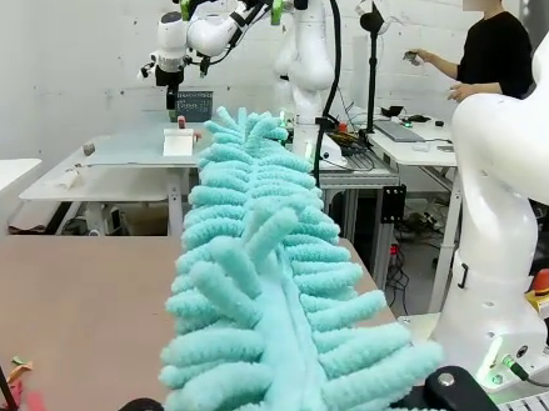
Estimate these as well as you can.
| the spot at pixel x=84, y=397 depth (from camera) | 365 millimeters |
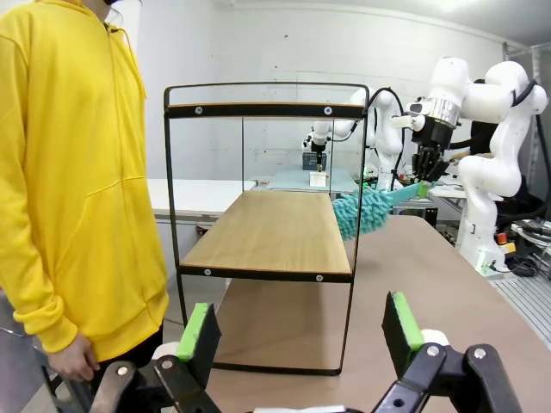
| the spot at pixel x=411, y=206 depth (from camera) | 1974 millimeters |
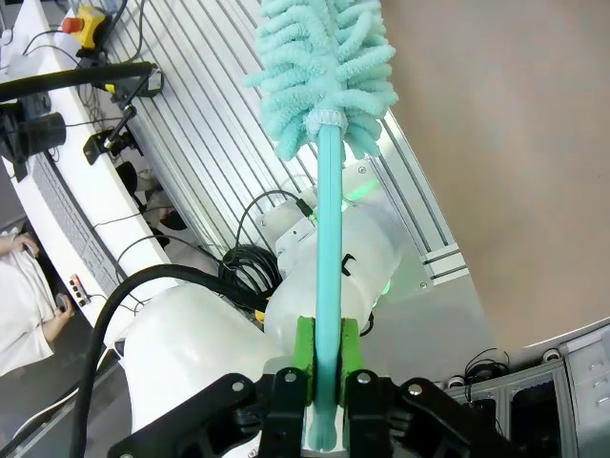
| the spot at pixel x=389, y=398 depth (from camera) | 97 millimeters |
